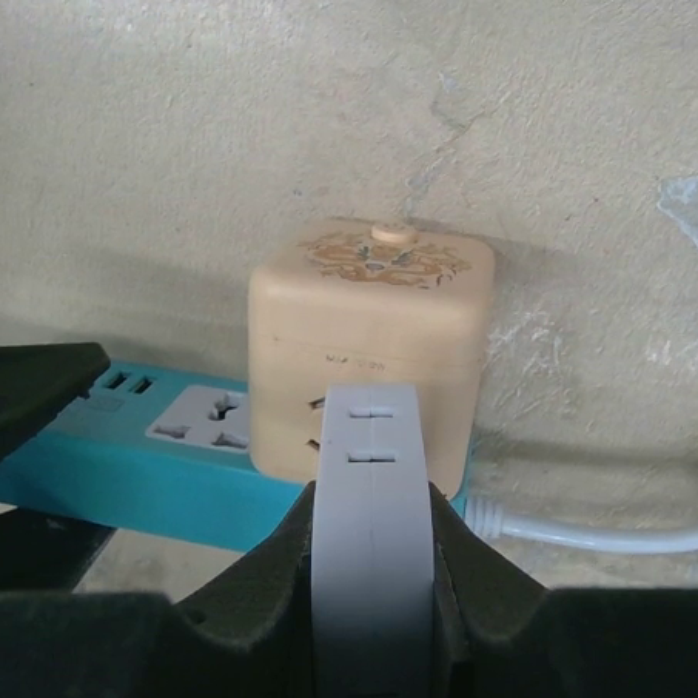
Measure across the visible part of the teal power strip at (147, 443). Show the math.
Physical size ≈ 5.6 cm
Endpoints: (131, 528), (163, 368)
Apparent size = √((163 − 131)² + (528 − 368)²) = 163 px
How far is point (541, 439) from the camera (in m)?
0.220
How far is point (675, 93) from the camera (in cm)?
16.7
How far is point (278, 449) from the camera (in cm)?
17.0
